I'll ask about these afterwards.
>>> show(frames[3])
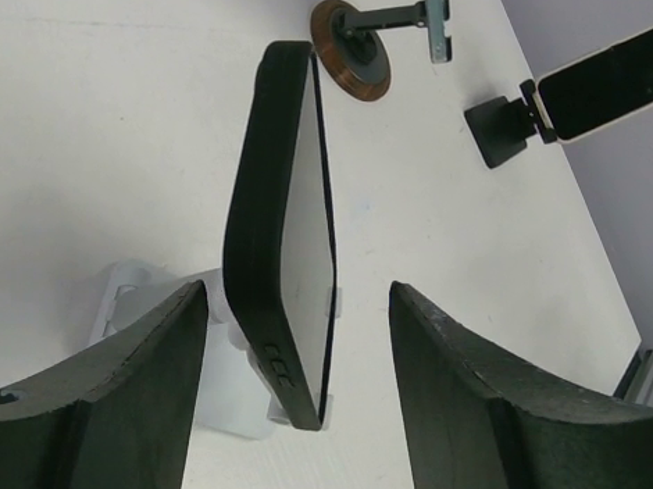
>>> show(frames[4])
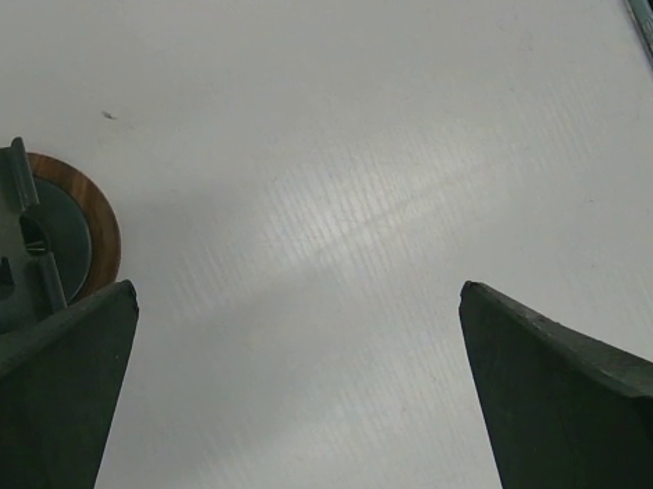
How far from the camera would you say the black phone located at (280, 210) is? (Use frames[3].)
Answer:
4.3 in
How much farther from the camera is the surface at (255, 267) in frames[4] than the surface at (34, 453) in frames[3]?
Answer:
8.7 in
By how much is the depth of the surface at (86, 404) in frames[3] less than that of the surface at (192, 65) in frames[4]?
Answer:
8.0 in
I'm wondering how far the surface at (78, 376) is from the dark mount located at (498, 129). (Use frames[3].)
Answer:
23.7 in
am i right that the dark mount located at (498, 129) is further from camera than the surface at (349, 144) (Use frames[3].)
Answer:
Yep
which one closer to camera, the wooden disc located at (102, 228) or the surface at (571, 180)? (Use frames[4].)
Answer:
The wooden disc located at (102, 228)
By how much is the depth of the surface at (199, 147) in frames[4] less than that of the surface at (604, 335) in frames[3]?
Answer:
16.5 in
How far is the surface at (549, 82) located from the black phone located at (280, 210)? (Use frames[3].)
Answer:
21.0 in
